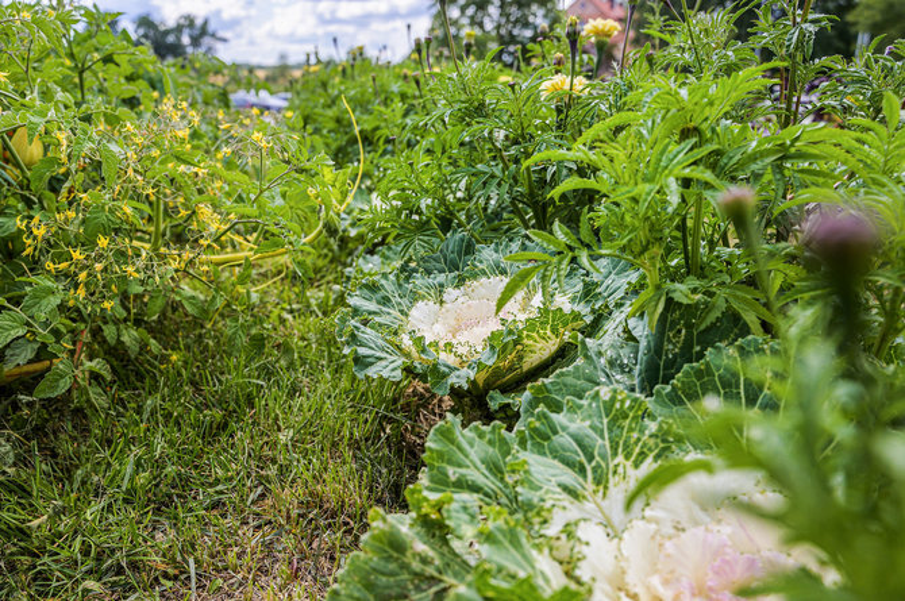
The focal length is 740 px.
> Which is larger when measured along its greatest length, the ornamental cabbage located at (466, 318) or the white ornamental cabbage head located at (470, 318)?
That's the ornamental cabbage.
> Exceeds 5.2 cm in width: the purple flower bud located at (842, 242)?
No
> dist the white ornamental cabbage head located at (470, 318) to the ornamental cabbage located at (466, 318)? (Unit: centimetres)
They're about 0.5 cm apart.
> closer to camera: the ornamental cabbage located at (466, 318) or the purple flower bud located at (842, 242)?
The purple flower bud is closest.
